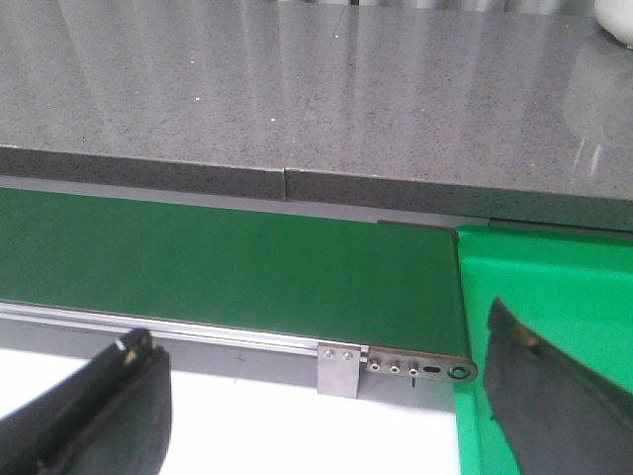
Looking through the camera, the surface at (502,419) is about 10.6 cm away.
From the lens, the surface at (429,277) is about 43.0 cm away.
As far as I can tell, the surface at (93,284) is 42.0 cm from the camera.
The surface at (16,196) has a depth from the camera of 51.1 cm.
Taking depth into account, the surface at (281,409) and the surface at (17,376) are 23.6 cm apart.
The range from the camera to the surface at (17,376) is 43.3 cm.
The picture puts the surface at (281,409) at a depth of 41.1 cm.
